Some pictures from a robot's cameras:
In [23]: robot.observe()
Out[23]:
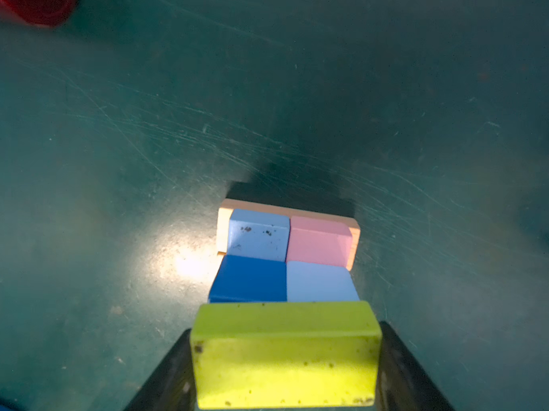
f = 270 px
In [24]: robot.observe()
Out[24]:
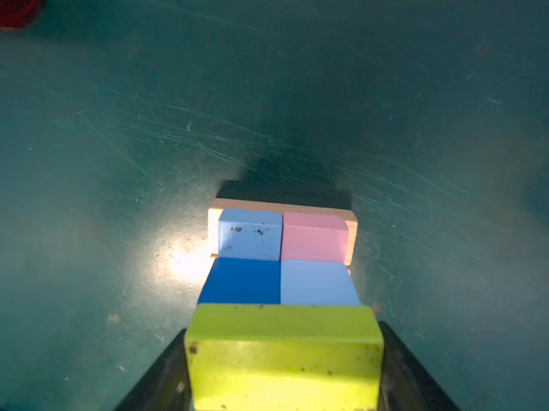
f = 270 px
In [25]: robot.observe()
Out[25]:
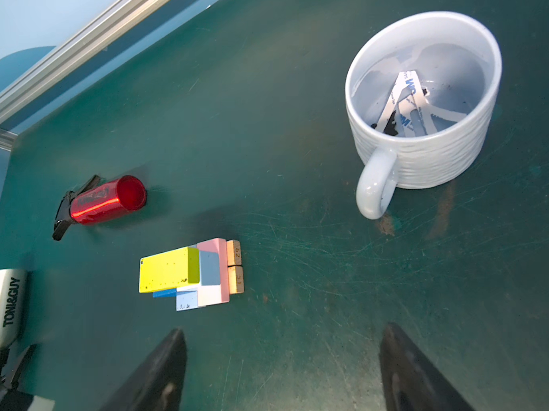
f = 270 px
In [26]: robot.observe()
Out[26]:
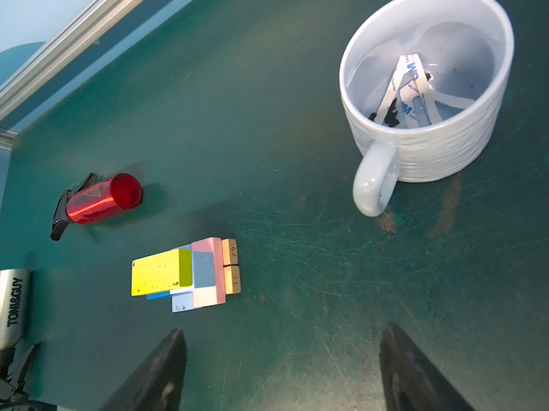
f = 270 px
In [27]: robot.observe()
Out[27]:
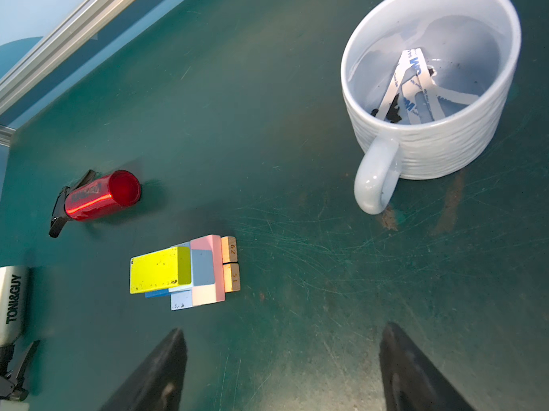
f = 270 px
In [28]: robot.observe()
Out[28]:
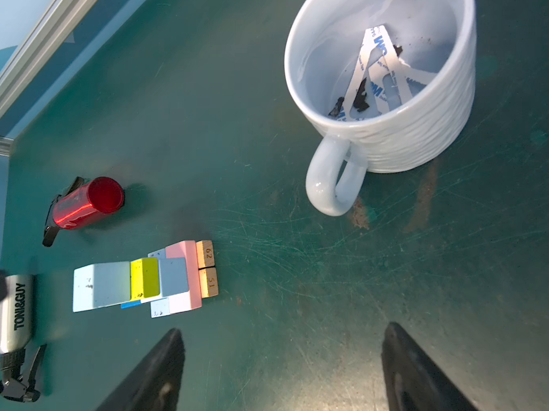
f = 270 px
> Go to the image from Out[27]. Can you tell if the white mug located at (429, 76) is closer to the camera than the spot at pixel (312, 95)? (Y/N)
Y.
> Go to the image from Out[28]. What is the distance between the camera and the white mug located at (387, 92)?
Looks like 19.2 cm.
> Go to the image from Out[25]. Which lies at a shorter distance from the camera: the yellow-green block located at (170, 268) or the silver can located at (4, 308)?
The yellow-green block, it seems.
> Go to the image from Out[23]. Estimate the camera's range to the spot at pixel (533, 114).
13.3 cm or so.
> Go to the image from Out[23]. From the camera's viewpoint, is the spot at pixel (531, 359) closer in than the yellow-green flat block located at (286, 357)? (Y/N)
N.
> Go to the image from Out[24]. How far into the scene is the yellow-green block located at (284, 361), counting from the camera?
8.5 cm.
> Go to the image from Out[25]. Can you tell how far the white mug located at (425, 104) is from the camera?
That's 23.3 cm.
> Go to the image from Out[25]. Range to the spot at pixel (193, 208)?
About 34.8 cm from the camera.
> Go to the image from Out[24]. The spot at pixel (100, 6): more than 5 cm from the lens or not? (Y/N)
Y.
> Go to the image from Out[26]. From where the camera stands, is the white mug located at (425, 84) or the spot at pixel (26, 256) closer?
The nearer one is the white mug located at (425, 84).
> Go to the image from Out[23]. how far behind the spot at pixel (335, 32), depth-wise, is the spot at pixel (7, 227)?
The spot at pixel (7, 227) sits 4.1 cm further back.
